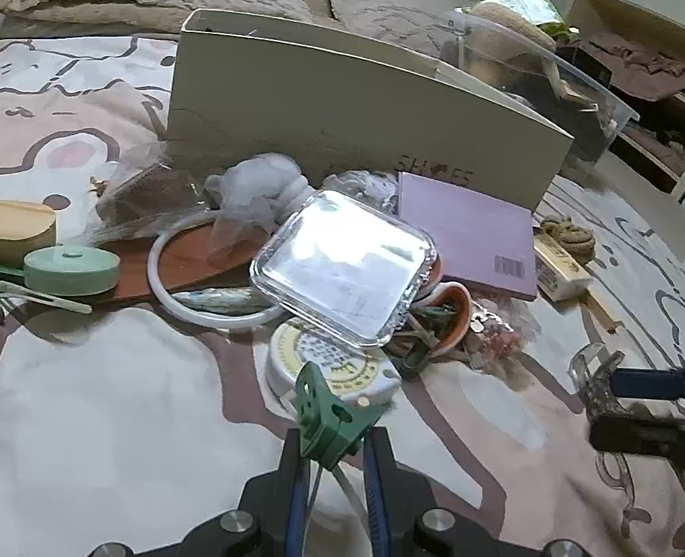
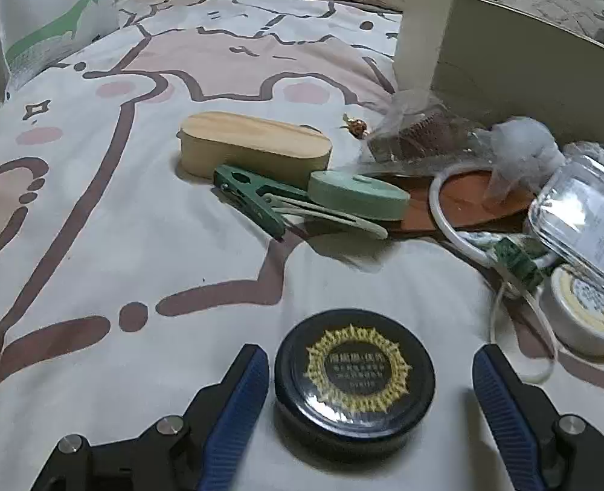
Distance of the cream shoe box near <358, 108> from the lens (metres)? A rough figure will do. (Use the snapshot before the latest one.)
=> 0.25
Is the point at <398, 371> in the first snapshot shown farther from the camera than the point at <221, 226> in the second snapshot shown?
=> yep
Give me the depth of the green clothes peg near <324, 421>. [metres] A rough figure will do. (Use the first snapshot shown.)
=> 0.10
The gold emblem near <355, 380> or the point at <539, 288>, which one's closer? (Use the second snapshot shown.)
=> gold emblem near <355, 380>
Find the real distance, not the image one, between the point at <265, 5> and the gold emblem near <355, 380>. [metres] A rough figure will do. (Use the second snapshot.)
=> 0.71
